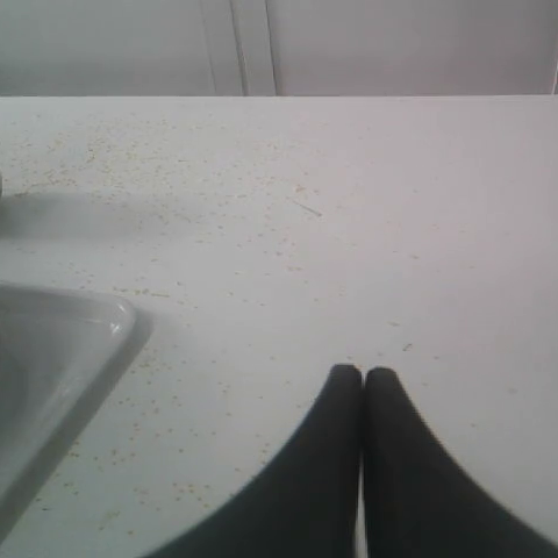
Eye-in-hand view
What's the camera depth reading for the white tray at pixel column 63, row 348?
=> 0.361 m.
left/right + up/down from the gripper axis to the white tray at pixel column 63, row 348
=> Left: 0.184 m / down: 0.110 m.
